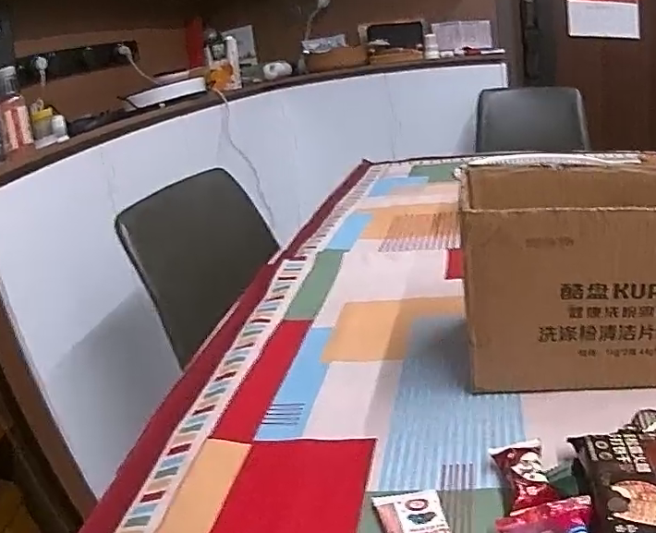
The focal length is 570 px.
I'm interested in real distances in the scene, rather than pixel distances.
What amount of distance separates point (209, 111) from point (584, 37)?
65.86 inches

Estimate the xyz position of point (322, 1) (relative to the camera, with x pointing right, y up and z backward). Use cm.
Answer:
(-7.6, 114.1, -225.8)

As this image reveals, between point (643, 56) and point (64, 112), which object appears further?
point (643, 56)

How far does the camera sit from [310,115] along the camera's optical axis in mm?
2214

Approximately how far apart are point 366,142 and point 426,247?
1.52 meters

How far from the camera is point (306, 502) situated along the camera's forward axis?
341 mm

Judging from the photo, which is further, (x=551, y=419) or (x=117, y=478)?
(x=117, y=478)

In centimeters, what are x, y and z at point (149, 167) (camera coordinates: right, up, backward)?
(-44.7, 25.7, -135.5)

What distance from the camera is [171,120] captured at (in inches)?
57.54

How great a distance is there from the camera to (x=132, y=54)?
1923 millimetres

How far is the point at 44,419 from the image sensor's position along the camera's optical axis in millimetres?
996

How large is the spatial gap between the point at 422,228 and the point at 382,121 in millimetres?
1418

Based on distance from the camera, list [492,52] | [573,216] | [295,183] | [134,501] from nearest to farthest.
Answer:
[573,216]
[134,501]
[492,52]
[295,183]

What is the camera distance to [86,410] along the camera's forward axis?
42.09 inches

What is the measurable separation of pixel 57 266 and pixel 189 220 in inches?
11.18

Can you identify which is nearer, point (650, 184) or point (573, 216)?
point (573, 216)

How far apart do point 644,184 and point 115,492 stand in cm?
50.9

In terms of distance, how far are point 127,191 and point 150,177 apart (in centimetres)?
10.4

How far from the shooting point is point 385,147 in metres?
2.19

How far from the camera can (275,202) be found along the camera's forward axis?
2090 millimetres

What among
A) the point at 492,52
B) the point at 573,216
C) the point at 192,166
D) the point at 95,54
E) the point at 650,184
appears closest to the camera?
the point at 573,216

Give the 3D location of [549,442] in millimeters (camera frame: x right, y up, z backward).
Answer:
(148, -117, -347)

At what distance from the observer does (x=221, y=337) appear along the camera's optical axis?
59.8cm
